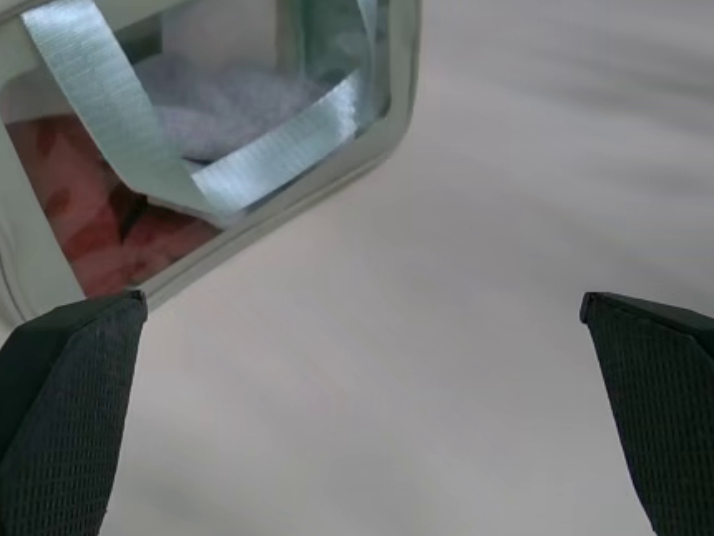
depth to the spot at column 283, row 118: 12.9 inches
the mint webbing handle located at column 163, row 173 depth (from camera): 9.7 inches
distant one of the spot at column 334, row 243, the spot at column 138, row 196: The spot at column 334, row 243
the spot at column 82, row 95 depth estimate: 8.5 inches
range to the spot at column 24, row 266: 9.3 inches
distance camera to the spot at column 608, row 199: 14.9 inches
